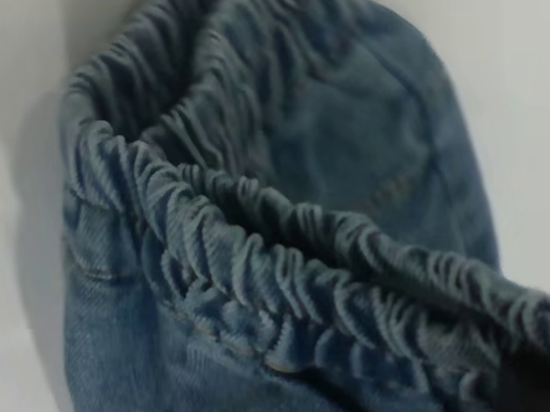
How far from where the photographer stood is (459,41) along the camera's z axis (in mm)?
340

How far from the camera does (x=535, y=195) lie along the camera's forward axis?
1.433ft

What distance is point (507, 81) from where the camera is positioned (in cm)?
37.3

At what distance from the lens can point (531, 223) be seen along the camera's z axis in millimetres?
447

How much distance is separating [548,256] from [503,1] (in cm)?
19.2

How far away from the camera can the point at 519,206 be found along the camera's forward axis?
43.0cm

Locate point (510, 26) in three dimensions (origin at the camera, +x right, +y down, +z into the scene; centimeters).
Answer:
(11.0, -8.4, 35.8)

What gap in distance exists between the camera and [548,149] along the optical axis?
42.5 cm

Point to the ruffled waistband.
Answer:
[262, 266]

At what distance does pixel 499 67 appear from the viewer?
1.196 ft

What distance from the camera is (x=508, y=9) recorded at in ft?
1.156

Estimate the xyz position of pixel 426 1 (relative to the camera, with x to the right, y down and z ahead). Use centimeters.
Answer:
(6.3, -8.5, 31.9)
